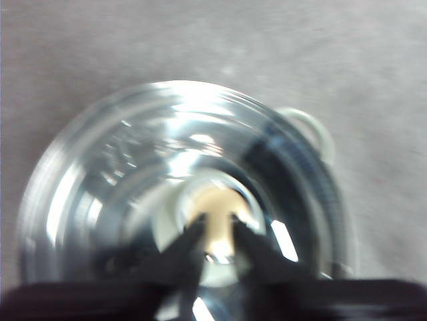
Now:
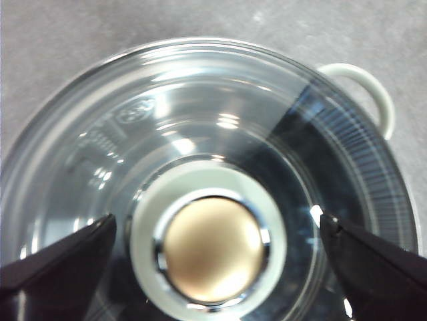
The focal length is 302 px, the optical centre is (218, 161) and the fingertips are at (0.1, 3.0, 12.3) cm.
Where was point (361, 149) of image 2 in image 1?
[308, 171]
